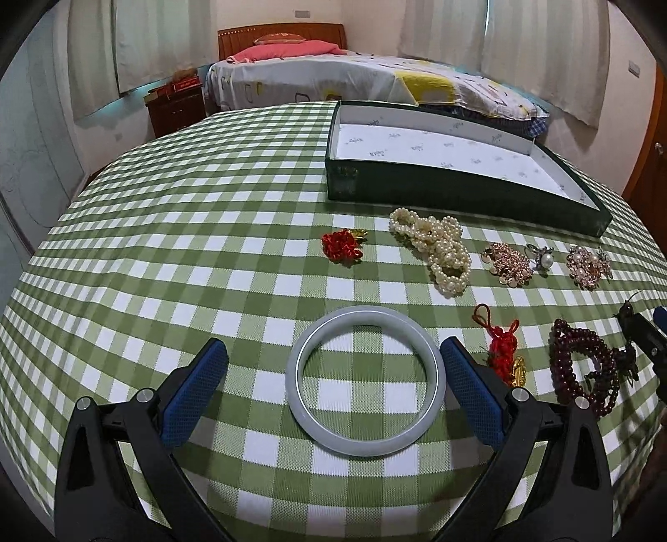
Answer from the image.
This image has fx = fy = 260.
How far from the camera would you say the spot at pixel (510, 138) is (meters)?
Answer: 0.294 m
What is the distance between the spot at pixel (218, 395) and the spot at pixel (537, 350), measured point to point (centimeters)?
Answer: 16.7 cm
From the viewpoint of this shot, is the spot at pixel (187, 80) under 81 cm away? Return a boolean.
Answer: false
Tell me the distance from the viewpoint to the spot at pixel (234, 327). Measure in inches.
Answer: 4.7 in
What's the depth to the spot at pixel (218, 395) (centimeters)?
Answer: 9.6 cm
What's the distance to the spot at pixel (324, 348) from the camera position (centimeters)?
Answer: 11.4 cm
